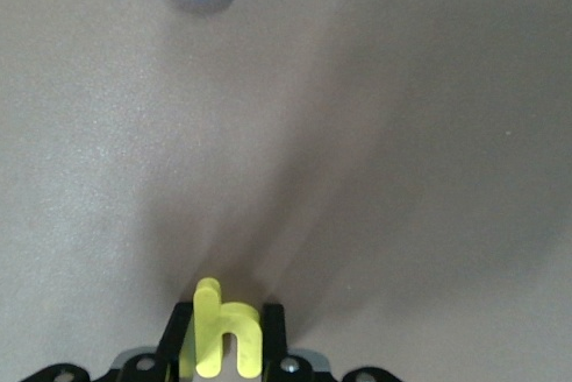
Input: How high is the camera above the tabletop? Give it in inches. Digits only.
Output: 5.5
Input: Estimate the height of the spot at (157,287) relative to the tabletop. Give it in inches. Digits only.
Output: 0.0
